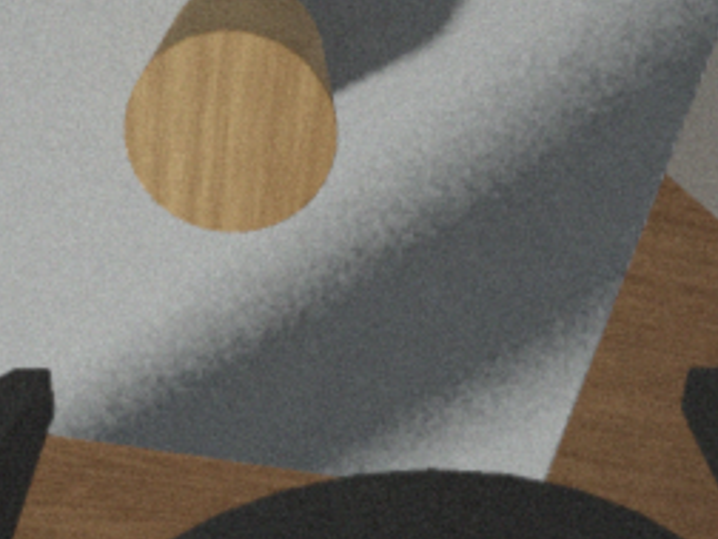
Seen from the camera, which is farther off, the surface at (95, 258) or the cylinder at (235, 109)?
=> The surface at (95, 258).
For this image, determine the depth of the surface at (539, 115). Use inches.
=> Approximately 12.2 inches.
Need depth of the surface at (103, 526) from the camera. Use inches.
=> Approximately 60.5 inches.
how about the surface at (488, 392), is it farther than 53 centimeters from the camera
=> No.
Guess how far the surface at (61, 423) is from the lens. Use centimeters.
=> Approximately 35.4 centimeters.
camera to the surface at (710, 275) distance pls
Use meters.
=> Approximately 1.404 meters.
